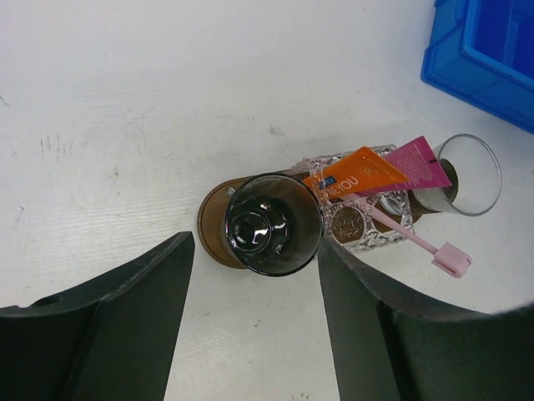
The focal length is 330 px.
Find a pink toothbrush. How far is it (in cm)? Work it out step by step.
Position in the image: (451, 259)
Edges: (349, 194), (466, 269)
Apparent span = √((466 - 349)² + (269 - 194)²) = 139 px
True span ≈ 12.0 cm
Depth = focal length · true span / apparent span = 330 · 12.0 / 139 = 28.5 cm
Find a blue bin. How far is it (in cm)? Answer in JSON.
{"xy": [479, 54], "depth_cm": 41.6}
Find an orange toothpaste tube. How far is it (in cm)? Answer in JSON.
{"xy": [360, 171], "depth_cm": 26.9}
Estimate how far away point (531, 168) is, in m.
0.537
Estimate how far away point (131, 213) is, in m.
0.357
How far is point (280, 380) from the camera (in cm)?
38.3
